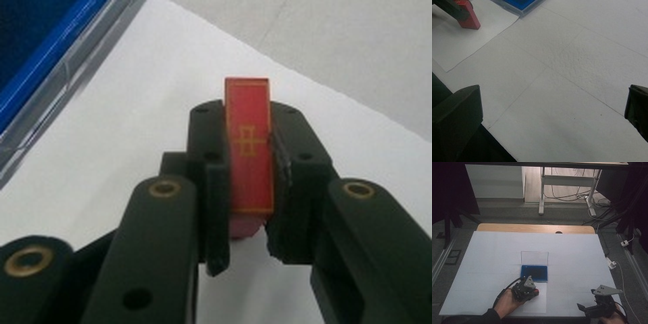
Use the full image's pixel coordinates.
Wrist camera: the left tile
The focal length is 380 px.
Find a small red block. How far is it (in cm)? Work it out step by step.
Position in the image: (248, 147)
Edge pixels: (246, 78), (252, 233)
Size in the image = sqrt((252 - 246)^2 + (233 - 78)^2) = 155 px
True size ≈ 4.3 cm
Depth = focal length * true size / size in the image = 380 * 4.3 / 155 = 10.5 cm
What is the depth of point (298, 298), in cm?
11.7
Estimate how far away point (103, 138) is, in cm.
12.9
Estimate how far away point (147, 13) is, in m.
0.145
